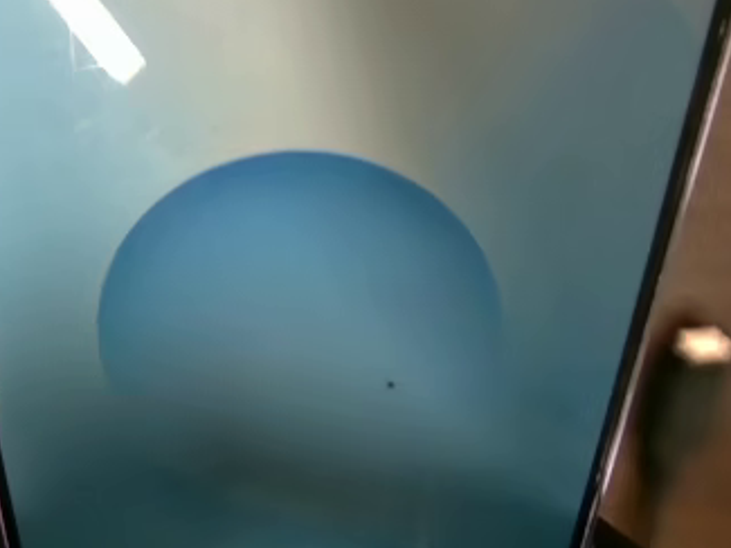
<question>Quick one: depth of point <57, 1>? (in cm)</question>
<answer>about 6.3 centimetres</answer>
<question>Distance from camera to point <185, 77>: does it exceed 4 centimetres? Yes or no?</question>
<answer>yes</answer>
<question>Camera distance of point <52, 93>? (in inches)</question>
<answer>about 2.6 inches</answer>
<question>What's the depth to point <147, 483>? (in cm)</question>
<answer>about 8.1 centimetres</answer>
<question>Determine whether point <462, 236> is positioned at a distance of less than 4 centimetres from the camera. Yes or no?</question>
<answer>no</answer>
